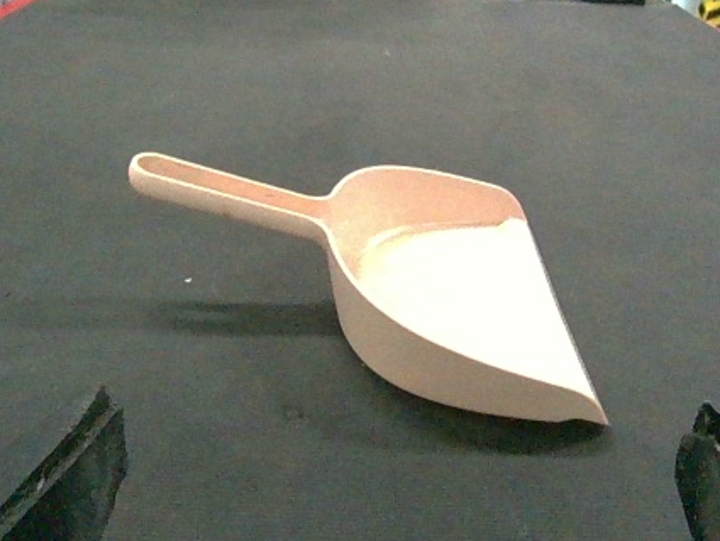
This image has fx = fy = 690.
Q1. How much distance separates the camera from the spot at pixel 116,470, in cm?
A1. 10.3 centimetres

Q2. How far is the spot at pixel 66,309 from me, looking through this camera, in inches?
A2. 17.5 inches

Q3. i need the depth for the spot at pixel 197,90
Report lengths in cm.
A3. 82.3 centimetres

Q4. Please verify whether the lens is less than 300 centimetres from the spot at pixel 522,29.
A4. yes

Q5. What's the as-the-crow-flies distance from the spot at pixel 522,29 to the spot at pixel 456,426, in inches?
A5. 38.7 inches

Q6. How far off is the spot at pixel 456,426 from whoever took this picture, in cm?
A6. 38.0 centimetres

